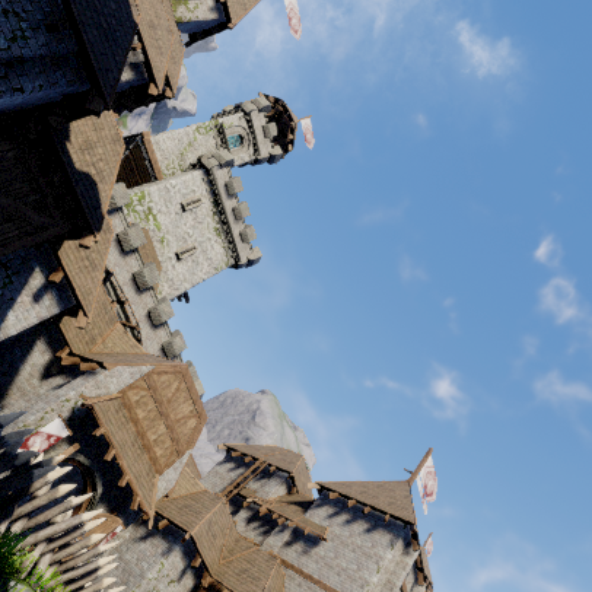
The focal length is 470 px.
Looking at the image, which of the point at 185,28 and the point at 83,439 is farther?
the point at 185,28

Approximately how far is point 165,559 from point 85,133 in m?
17.6

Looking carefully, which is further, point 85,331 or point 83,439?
point 85,331

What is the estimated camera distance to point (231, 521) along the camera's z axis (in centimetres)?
2505

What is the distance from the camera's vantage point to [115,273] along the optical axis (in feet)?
109

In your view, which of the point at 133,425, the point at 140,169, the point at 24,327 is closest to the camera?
the point at 24,327

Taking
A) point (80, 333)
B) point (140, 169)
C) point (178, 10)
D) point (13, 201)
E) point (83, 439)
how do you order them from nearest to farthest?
point (13, 201) < point (83, 439) < point (80, 333) < point (178, 10) < point (140, 169)

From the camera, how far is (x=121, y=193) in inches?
1282

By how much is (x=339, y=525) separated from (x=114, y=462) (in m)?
14.6

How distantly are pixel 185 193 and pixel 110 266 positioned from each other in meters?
13.5

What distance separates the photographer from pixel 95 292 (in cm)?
1709

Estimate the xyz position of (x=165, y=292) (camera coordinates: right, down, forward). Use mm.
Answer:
(-11832, -193, 42702)

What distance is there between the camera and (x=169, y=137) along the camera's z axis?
1773 inches

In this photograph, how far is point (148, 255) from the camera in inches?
1577

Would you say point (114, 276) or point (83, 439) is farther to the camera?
point (114, 276)

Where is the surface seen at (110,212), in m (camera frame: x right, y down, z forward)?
(-12.74, -5.65, 32.56)

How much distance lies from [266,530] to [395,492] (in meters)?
8.74

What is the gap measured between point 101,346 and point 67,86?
13105mm

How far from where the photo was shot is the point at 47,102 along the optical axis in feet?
39.6

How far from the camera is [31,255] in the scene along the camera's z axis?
15.3 metres

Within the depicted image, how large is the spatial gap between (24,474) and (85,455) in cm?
842

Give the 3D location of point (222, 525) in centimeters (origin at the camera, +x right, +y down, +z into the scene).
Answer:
(-384, 1215, 2395)

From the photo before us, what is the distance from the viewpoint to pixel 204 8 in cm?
2709
